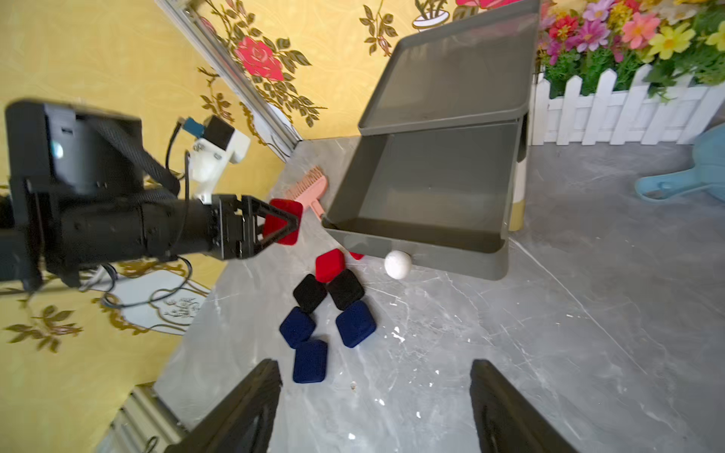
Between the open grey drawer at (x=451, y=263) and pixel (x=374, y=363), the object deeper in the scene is pixel (x=374, y=363).
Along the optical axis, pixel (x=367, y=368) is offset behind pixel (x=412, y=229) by 85 millimetres.
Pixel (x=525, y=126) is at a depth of 265 millimetres.
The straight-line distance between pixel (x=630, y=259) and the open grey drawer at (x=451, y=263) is 273 millimetres.
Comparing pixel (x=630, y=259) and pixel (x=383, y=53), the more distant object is pixel (x=383, y=53).
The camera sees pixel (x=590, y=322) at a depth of 310 millimetres.
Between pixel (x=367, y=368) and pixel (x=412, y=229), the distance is 222 millimetres.
